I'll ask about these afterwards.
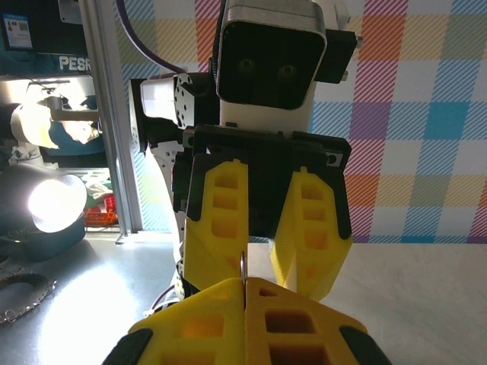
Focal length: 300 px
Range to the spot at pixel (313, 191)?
14.5 centimeters
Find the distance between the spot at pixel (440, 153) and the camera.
71.2 centimeters
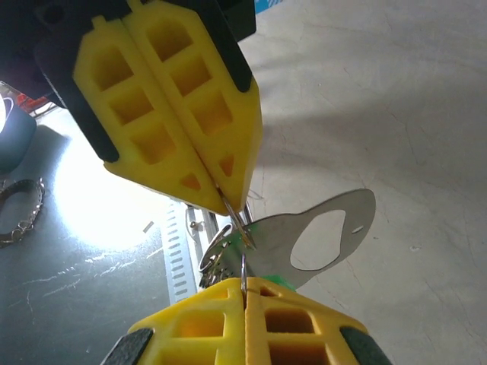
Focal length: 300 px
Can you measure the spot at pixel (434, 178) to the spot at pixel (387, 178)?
5.1 centimeters
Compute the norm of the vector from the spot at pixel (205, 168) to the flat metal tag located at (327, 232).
30.4 centimeters
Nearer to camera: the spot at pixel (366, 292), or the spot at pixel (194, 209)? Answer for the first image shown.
The spot at pixel (194, 209)
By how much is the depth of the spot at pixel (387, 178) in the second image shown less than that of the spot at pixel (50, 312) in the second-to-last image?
17.2 centimeters
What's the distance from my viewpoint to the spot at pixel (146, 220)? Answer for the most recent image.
46.1 centimeters
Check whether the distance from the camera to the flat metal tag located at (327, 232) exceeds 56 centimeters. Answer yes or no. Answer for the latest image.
No
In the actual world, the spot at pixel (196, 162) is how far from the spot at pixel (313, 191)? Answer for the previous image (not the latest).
5.8 centimeters
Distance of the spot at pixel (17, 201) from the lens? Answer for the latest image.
58.0 centimeters
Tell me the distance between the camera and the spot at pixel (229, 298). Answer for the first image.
7.7 centimeters
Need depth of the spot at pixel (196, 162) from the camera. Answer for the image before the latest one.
14.2 centimeters
